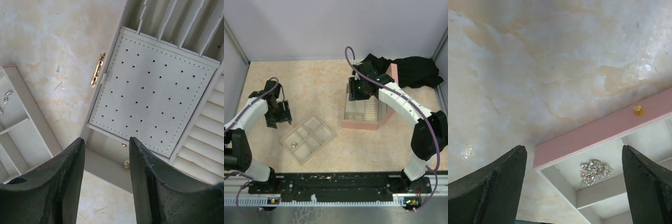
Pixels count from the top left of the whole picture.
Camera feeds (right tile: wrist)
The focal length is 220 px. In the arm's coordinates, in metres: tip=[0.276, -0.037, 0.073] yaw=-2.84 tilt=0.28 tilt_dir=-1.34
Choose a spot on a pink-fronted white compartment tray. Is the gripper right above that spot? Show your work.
Pink-fronted white compartment tray: pixel (660, 108)
Where the gripper would land: (572, 105)
Offset right in the image ≈ 0.073 m
Offset up in the image ≈ 0.007 m
Image right, in the arm's axes = (cos(yaw), sin(yaw)) = (cos(-2.84), sin(-2.84)) = (-0.955, -0.297)
Image up, in the arm's axes = (-sin(yaw), cos(yaw)) = (0.297, -0.955)
Move = offset right × image right + offset up × image up = 0.073 × (-0.955, -0.297) + 0.007 × (0.297, -0.955) = (-0.068, -0.028) m
Goal = tip + move = (0.276, -0.037) + (-0.068, -0.028) = (0.208, -0.065) m
Distance to move = √((-0.068)² + (-0.028)²) = 0.074 m
Lined up (within 0.02 m)? 0.074 ≥ 0.02, so no
